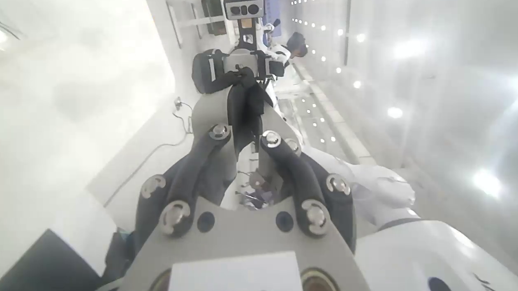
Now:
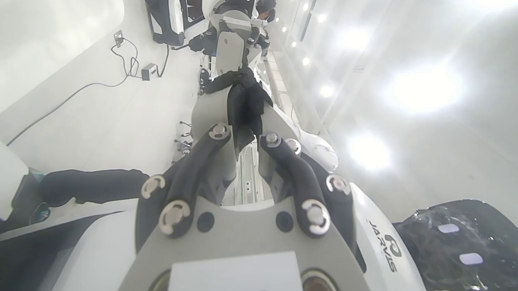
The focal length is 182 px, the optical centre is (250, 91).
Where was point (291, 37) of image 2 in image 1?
[333, 65]
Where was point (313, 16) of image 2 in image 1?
[350, 38]
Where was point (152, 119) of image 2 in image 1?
hidden
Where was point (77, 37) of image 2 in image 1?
[143, 109]
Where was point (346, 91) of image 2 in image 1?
[421, 107]
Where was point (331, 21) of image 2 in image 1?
[373, 38]
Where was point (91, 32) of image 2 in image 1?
[152, 103]
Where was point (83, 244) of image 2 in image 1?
out of view
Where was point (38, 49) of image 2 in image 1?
[118, 123]
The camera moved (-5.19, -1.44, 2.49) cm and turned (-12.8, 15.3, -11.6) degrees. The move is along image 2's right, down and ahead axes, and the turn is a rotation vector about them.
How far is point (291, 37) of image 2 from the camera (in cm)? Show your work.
Same point in image 1: (333, 65)
Lens distortion: small
With the camera's turn undone = (333, 65) rotated by (12.8, -15.3, 11.6) degrees = (289, 38)
Parallax in x = 289 − 291 = -2 px, too small to triangulate
Depth by eye ≈ 710.5 cm
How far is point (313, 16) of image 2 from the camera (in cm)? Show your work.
Same point in image 1: (350, 38)
Lens distortion: small
With the camera's turn undone = (350, 38) rotated by (12.8, -15.3, 11.6) degrees = (311, 16)
Parallax in x = 311 − 313 = -2 px, too small to triangulate
Depth by eye ≈ 601.7 cm
